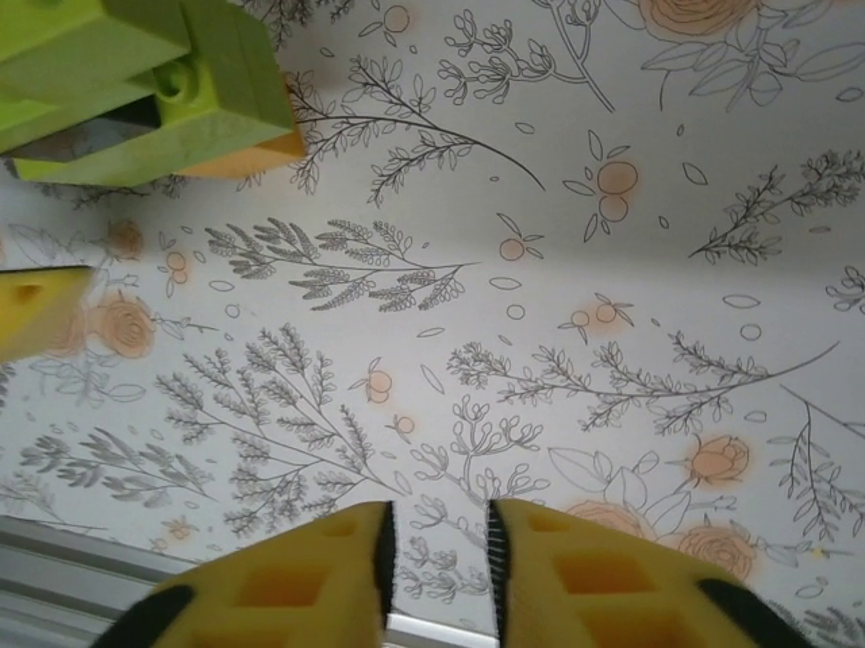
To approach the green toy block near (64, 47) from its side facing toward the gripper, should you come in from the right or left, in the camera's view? right
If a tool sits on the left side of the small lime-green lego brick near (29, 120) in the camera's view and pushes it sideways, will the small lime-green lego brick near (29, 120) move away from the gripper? no
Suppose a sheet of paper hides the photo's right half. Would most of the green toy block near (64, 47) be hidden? no
